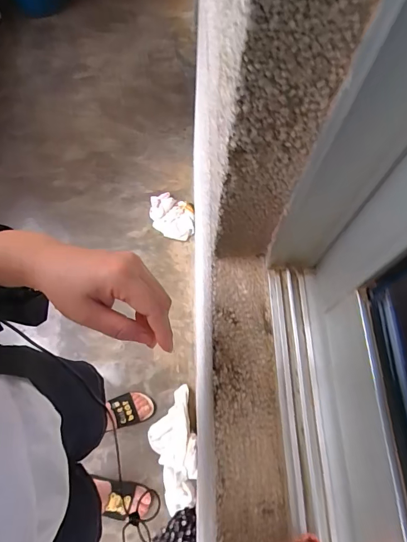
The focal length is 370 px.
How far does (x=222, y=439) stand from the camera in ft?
1.14

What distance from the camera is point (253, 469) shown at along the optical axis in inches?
13.25

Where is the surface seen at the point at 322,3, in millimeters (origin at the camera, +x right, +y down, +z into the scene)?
(53, -119, 165)

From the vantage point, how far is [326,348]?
1.234ft

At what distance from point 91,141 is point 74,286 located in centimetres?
140.6

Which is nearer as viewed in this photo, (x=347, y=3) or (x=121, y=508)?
(x=347, y=3)

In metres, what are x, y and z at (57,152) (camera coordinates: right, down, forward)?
(-0.599, -0.489, 1.519)

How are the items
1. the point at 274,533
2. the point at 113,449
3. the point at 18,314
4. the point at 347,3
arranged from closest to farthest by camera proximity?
1. the point at 347,3
2. the point at 274,533
3. the point at 18,314
4. the point at 113,449

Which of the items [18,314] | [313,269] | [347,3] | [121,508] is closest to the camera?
[347,3]

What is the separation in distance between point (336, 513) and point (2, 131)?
175.8 centimetres

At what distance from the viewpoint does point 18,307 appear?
0.35 meters

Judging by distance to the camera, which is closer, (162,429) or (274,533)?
(274,533)

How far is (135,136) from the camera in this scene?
5.261 ft

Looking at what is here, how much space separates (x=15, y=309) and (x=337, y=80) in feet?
1.07

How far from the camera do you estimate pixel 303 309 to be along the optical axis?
0.39m

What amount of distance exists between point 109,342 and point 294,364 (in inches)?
39.80

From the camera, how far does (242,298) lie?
397 millimetres

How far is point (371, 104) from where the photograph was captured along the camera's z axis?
0.648 ft

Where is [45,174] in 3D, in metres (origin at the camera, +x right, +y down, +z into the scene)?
(-0.658, -0.400, 1.538)

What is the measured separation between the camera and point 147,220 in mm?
1463

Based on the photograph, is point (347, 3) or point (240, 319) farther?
point (240, 319)

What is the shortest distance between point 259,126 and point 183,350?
3.517ft

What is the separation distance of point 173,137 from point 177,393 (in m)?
1.06
